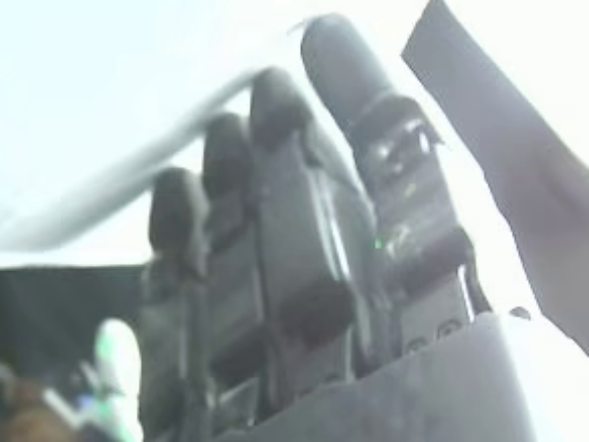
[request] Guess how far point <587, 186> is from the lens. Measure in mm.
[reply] Depth: 493 mm.
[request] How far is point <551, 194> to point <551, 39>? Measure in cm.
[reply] It's about 11.8 cm.
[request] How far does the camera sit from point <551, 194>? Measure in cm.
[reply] That's 51.1 cm.
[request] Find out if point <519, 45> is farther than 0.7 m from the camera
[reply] no
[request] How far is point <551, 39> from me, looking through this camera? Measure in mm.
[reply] Around 441 mm.
